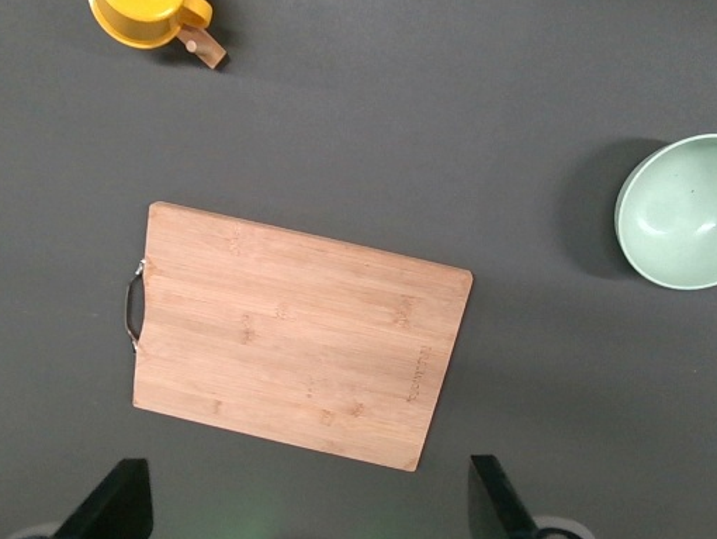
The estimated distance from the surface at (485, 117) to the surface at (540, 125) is 5cm.
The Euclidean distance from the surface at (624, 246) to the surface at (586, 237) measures 5cm.
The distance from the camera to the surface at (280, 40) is 50cm.
